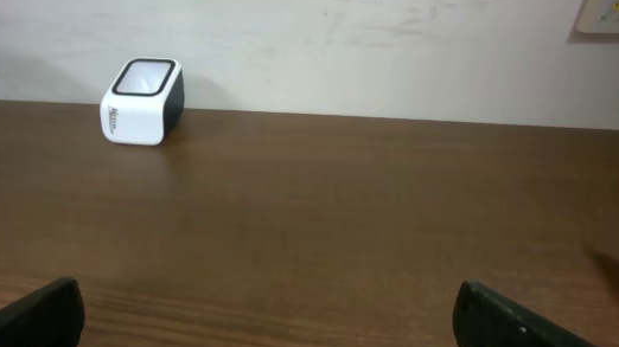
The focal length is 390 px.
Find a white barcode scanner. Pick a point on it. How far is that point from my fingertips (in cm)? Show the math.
Where the fingertips would meet: at (266, 299), depth ≈ 9.5 cm
White barcode scanner: at (142, 101), depth ≈ 51.2 cm
Forward = object depth − fingertip depth = 51.2 − 9.5 = 41.7 cm
Right of the fingertips ≈ -16.5 cm
Down from the fingertips ≈ -11.1 cm
Total distance = √(forward² + right² + down²) = √(41.7² + (-16.5)² + (-11.1)²) = 46.2 cm
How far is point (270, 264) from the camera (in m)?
0.339
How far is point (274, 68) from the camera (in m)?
0.603
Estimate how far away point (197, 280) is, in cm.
32.4
